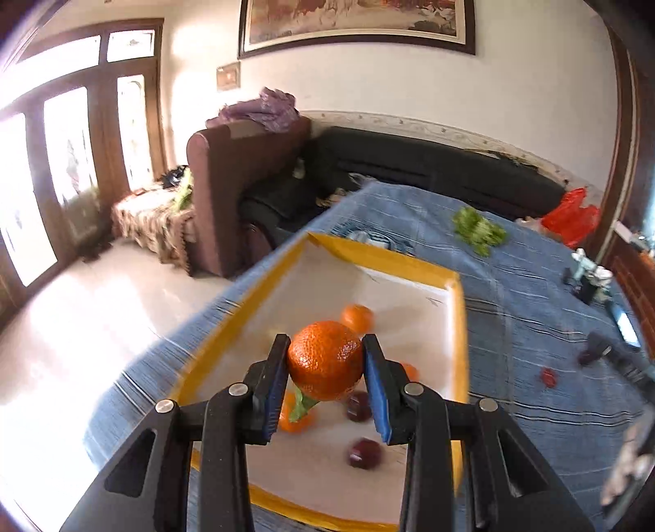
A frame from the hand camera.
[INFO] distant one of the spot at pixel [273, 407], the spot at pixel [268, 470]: the spot at pixel [268, 470]
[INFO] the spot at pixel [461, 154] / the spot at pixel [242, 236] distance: 1.4 m
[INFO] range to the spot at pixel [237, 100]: 1.8 m
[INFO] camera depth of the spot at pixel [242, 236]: 1.4 m
